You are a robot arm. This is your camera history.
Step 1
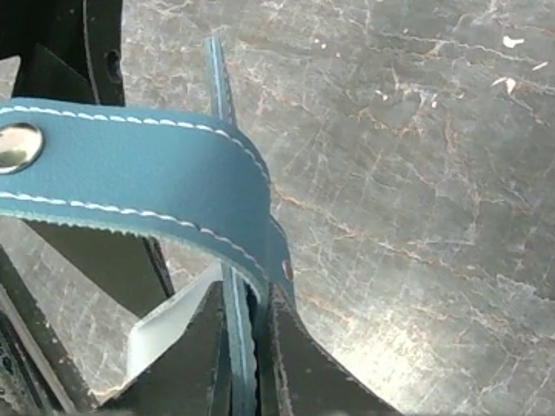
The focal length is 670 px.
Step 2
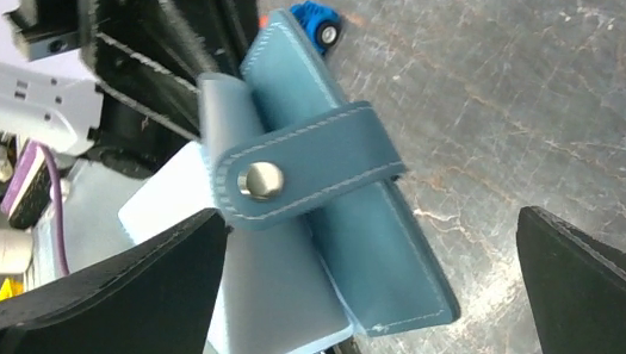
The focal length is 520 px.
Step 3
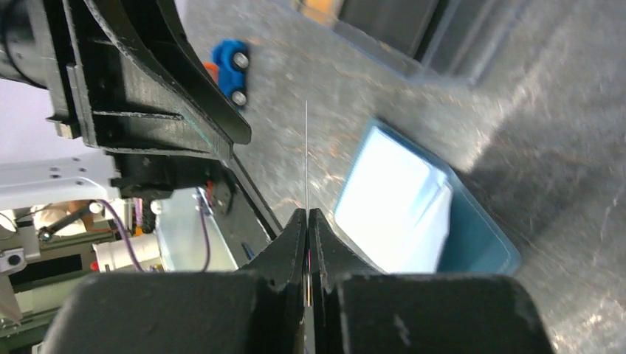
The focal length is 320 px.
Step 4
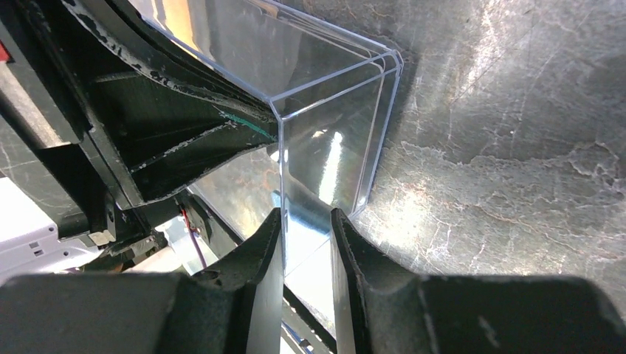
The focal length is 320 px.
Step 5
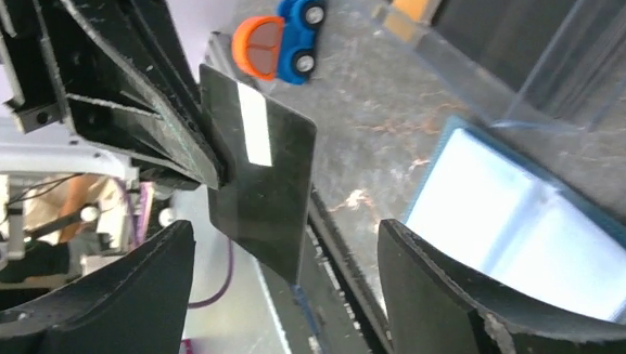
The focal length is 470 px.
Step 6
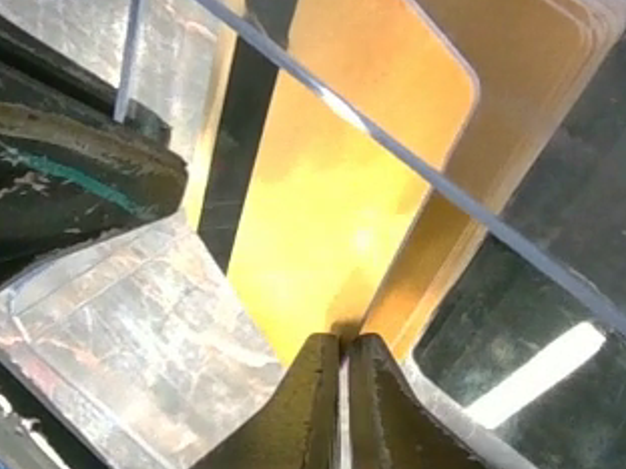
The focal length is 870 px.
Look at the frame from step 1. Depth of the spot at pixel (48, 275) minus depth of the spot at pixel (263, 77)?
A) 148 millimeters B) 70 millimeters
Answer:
B) 70 millimeters
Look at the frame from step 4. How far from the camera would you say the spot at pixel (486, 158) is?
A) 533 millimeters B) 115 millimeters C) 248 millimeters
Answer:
B) 115 millimeters
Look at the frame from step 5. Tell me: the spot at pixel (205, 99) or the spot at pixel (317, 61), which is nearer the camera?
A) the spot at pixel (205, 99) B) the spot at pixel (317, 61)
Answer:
A) the spot at pixel (205, 99)
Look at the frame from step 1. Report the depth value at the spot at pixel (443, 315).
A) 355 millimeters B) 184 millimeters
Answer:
A) 355 millimeters
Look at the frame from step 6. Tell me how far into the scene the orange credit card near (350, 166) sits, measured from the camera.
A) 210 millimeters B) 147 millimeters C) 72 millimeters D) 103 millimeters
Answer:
B) 147 millimeters
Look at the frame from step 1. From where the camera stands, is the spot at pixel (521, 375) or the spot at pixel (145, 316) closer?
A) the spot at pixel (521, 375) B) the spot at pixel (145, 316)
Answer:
B) the spot at pixel (145, 316)
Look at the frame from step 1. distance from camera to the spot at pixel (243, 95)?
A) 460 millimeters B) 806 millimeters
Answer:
A) 460 millimeters
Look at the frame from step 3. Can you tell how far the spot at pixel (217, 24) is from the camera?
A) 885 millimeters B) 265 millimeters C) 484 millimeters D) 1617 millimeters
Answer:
C) 484 millimeters
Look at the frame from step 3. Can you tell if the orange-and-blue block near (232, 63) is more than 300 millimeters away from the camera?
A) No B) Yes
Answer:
B) Yes
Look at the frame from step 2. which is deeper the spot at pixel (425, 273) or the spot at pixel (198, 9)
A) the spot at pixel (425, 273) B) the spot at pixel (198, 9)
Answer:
B) the spot at pixel (198, 9)
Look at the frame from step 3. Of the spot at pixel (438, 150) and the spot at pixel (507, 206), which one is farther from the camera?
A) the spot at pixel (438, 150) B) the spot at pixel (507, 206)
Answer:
A) the spot at pixel (438, 150)
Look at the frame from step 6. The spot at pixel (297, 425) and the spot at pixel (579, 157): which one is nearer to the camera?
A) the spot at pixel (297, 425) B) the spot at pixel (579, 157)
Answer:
A) the spot at pixel (297, 425)
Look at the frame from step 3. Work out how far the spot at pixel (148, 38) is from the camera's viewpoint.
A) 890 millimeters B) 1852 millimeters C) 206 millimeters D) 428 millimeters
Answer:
C) 206 millimeters
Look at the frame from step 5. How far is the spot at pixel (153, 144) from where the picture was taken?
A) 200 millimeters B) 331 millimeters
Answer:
A) 200 millimeters
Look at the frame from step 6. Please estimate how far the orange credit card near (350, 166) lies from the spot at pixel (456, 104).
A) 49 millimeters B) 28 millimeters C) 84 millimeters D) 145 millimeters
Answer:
B) 28 millimeters
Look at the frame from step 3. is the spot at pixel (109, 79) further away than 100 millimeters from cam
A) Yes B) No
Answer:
A) Yes
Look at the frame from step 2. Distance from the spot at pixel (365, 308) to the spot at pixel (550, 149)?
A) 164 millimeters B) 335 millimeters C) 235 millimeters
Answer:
C) 235 millimeters
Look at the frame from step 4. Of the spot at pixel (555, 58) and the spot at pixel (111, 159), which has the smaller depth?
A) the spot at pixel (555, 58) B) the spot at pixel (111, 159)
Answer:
A) the spot at pixel (555, 58)
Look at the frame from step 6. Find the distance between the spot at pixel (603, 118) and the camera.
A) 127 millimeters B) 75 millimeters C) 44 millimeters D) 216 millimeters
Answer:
A) 127 millimeters
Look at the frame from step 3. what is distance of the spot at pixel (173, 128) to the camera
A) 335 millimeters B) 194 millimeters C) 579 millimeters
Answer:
B) 194 millimeters
